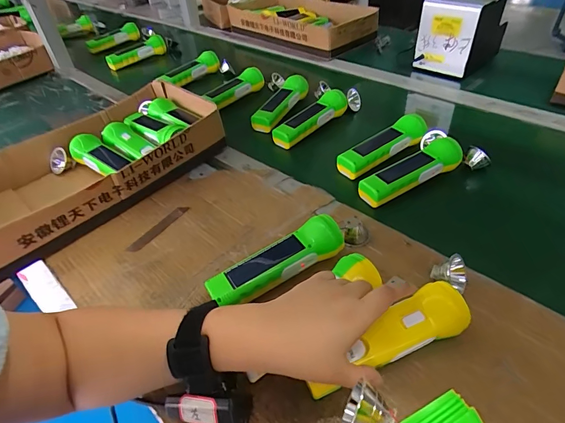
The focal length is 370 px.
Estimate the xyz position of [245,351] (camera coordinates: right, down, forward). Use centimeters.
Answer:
(-2.8, 10.7, 27.9)

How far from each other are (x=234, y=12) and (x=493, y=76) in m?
0.77

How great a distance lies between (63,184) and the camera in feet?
2.05

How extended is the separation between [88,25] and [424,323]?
1.46 metres

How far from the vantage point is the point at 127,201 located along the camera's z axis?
0.54m

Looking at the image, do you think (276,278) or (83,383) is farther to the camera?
(276,278)

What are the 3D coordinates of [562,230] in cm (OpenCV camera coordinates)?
(45.1, 3.1, 59.0)

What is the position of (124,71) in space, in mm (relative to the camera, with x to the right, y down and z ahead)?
(-445, -394, 1029)

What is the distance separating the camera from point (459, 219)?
2.043ft

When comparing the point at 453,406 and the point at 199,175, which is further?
the point at 199,175

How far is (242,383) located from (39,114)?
0.79 m

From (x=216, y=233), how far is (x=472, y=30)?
654 millimetres

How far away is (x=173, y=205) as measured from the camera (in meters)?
0.55

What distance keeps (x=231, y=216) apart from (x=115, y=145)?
26.4 centimetres

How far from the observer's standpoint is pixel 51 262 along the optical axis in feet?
1.58

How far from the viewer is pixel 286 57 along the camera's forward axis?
107.9 centimetres

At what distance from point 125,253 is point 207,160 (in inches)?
8.51

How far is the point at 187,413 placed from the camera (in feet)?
1.00

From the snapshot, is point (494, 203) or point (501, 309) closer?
point (501, 309)

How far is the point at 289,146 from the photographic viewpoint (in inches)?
25.82

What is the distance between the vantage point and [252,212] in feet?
1.73

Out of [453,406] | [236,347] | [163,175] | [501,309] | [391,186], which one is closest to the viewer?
[453,406]

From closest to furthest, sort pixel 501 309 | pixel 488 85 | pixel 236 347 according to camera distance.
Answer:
pixel 236 347 < pixel 501 309 < pixel 488 85
